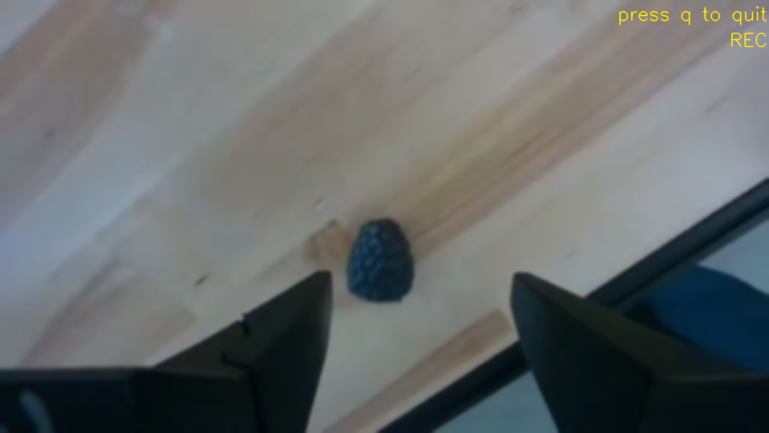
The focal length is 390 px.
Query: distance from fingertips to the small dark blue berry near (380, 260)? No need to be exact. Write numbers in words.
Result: Two centimetres.
